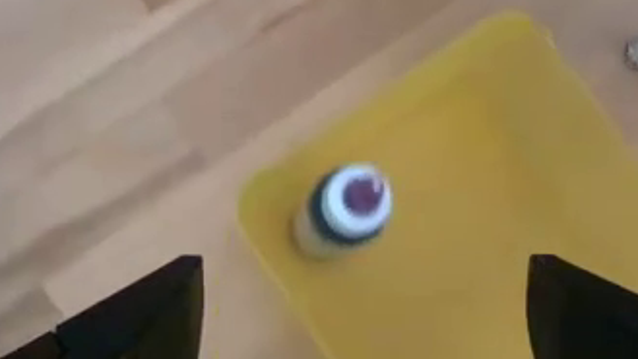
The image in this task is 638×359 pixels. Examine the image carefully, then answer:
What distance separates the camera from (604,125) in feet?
1.30

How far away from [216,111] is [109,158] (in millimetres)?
64

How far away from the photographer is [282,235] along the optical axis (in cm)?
34.4

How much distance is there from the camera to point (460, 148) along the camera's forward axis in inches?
14.79

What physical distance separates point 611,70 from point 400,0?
0.14 metres

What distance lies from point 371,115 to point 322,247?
99 mm

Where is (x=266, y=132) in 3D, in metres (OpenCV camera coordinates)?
(-0.030, -0.026, 0.355)

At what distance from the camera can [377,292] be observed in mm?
347

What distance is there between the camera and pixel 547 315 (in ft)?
0.32

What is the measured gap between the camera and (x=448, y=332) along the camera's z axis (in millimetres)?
350

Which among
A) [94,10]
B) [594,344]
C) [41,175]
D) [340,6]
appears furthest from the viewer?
[340,6]

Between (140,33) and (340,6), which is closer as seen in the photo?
(140,33)

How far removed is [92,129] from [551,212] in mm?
268

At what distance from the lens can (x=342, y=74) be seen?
37.1cm

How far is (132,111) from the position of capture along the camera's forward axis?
1.123ft

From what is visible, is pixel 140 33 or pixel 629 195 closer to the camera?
pixel 140 33

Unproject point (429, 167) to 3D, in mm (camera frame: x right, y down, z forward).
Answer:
(63, -7, 369)

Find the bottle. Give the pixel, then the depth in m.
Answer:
(340,204), 0.255 m
